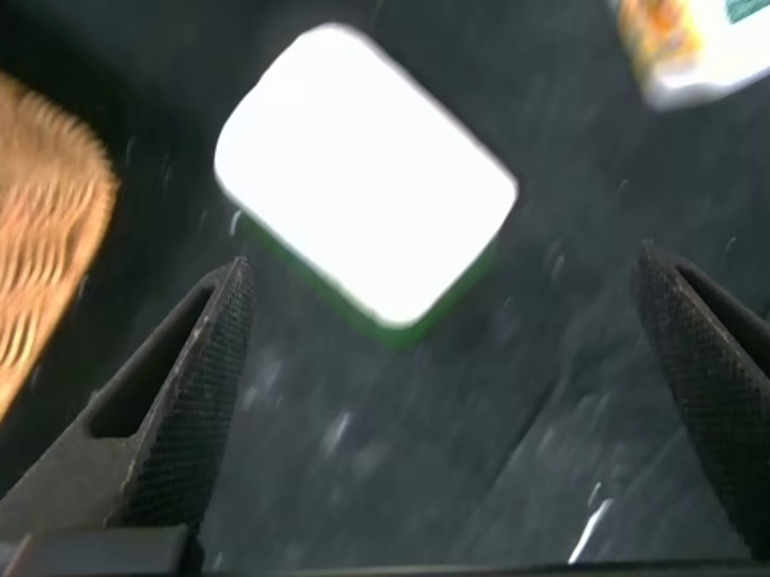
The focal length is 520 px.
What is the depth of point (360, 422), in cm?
19.5
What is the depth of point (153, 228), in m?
0.18
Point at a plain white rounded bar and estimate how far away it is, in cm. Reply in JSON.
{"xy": [368, 173], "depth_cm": 16.3}
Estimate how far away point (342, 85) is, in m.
0.16
